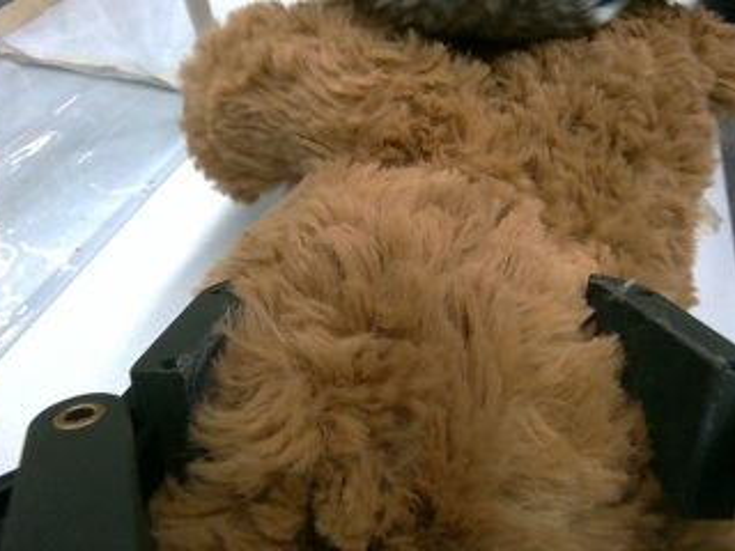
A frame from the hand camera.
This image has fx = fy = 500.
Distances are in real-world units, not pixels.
Distance (the spot at (33, 65), the spot at (81, 382)):
27 cm
Distance (the spot at (125, 329), the spot at (189, 407)):
17 cm
Distance (the spot at (359, 299), the spot at (235, 480)):
3 cm
further back: the spot at (235, 480) or the spot at (515, 148):
The spot at (515, 148)
the spot at (81, 382) camera distance:
20 cm
distance from camera to the spot at (125, 329):
22 cm
further back: the spot at (33, 65) or the spot at (189, 407):
The spot at (33, 65)
